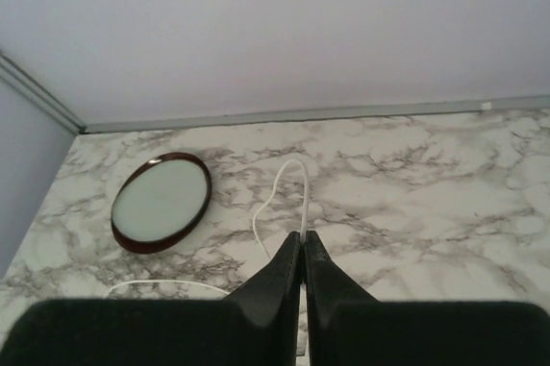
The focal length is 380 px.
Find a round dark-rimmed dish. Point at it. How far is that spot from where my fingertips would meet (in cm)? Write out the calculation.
Where the fingertips would meet: at (295, 239), depth ≈ 14.9 cm
Round dark-rimmed dish: at (148, 247), depth ≈ 63.2 cm
Ahead = object depth − fingertip depth = 63.2 − 14.9 = 48.3 cm
Right of the fingertips ≈ -26.5 cm
Down from the fingertips ≈ 7.2 cm
Distance = √(ahead² + right² + down²) = √(48.3² + (-26.5)² + 7.2²) = 55.6 cm
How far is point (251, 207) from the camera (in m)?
0.65
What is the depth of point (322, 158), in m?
0.66
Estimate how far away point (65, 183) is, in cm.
80.6
